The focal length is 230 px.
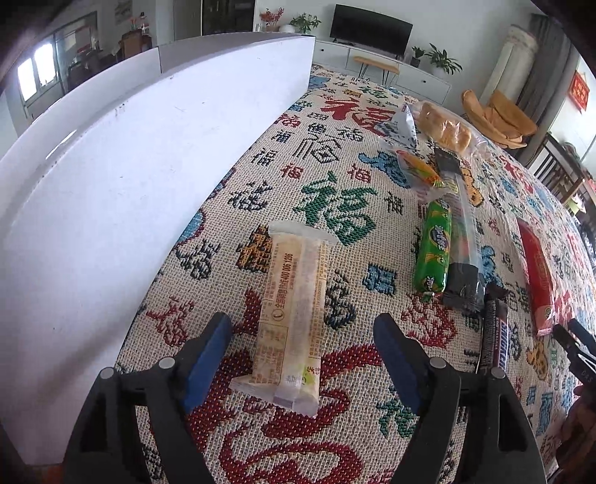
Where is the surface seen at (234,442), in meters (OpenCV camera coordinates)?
(-0.034, 0.095, 0.085)

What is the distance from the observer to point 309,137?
0.220m

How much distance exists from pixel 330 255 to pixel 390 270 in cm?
4.3

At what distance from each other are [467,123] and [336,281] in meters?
0.349

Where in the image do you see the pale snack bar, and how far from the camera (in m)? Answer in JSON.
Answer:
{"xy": [294, 317], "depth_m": 0.111}

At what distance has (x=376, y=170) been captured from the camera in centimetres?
20.3

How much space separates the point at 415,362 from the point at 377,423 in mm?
59

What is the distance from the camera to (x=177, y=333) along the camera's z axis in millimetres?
111

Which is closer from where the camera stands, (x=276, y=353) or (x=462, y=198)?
(x=276, y=353)

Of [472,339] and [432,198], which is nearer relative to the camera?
[472,339]

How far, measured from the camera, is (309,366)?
0.100 metres

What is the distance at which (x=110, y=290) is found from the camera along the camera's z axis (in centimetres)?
8.5

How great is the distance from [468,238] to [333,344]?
0.475 ft

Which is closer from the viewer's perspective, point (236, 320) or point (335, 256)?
point (236, 320)

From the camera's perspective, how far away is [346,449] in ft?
0.290

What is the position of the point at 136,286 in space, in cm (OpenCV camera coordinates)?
(-9.5, 1.8, 10.8)

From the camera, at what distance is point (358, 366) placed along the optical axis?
114mm

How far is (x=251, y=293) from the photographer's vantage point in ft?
0.423
